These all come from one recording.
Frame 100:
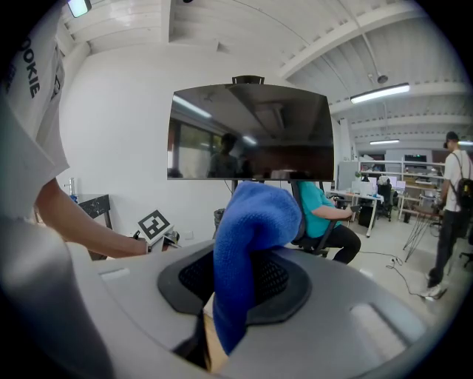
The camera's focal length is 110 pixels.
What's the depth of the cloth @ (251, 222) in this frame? Approximately 7.6 centimeters.
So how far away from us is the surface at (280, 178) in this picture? Approximately 71.5 centimeters.
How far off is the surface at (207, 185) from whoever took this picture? Approximately 109.5 centimeters.
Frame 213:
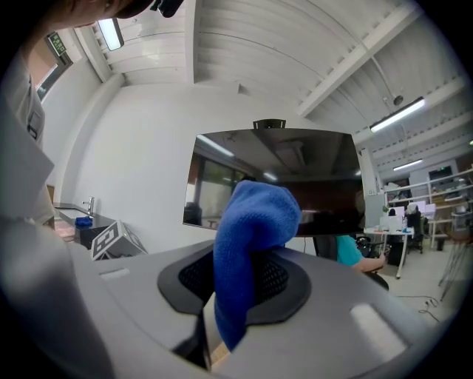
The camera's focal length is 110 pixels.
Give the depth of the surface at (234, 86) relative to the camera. Approximately 133.4 centimeters.
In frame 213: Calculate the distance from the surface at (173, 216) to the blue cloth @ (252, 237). Approximately 119.3 centimeters.
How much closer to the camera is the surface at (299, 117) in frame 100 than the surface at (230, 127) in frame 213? 68.9 centimeters.
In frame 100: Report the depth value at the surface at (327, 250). Approximately 109.9 centimeters.
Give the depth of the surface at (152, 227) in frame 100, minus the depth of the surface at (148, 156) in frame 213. -89.9 centimeters.
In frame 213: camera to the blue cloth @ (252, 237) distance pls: Approximately 7.3 centimeters.
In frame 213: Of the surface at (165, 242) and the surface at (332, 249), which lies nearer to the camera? The surface at (332, 249).
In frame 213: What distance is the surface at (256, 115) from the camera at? Approximately 146.0 centimeters.
